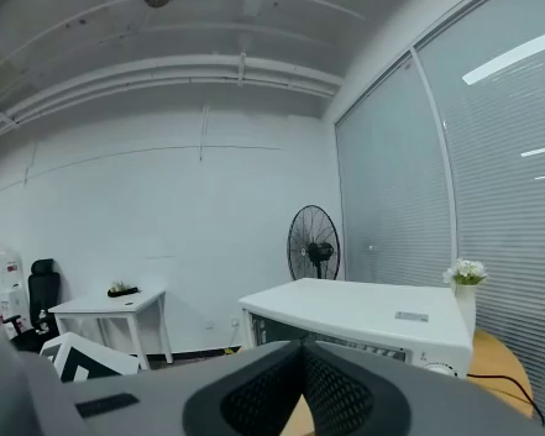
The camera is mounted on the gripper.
**Determine whether the point at (198, 122) or the point at (305, 240) is closer to the camera.**
the point at (305, 240)

**Guess how far the point at (464, 219) is from the lens.**
0.61 metres

**What's the depth of the point at (232, 310) in this frame?**
1.71 metres

**Depth-wise, how much farther is the point at (316, 168) than the point at (367, 188)?**
0.65 metres

**Could you work out the distance between the point at (198, 122) and the point at (373, 215)?**
1.97 metres

**Estimate the camera's range to the point at (373, 215).**
1.30 metres

